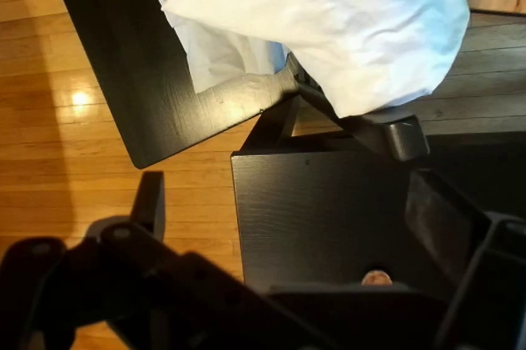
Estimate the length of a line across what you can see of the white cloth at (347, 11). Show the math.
Physical span ≈ 28.9 cm
Edge pixels: (163, 11), (469, 11)
Span in pixels = 469 - 163 = 306 px
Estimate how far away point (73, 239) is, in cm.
178.5
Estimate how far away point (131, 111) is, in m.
1.046
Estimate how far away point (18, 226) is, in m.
1.826
